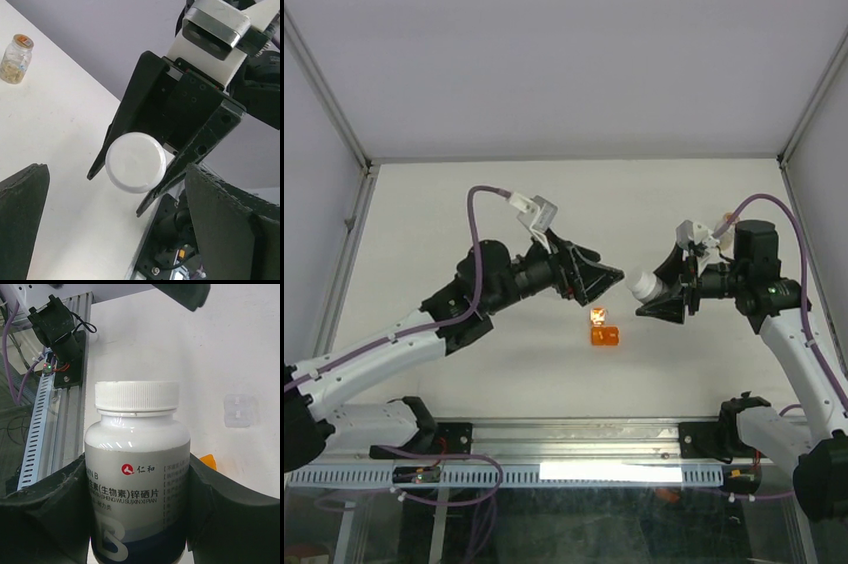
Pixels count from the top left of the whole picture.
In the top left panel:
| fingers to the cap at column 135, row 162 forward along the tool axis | 2.8cm |
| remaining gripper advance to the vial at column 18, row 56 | 36.4cm |
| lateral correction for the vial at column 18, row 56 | 19.4cm to the left |
